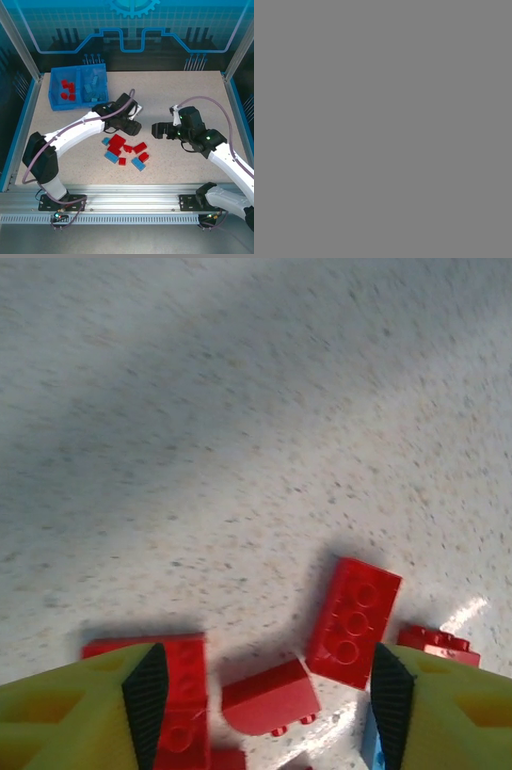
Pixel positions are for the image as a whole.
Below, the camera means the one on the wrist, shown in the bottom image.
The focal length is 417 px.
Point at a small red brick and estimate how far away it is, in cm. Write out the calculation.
Position in the image: (269, 695)
Edge pixels: (225, 718), (311, 684)
Apparent span = sqrt((311 - 225)^2 + (718 - 684)^2) = 92 px
Actual span ≈ 4.6 cm
Depth = focal length * actual span / apparent span = 417 * 4.6 / 92 = 20.8 cm
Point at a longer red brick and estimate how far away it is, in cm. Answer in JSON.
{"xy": [354, 606], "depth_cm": 22.0}
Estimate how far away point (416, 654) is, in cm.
8.3
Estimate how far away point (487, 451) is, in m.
0.255
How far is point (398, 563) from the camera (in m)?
0.246
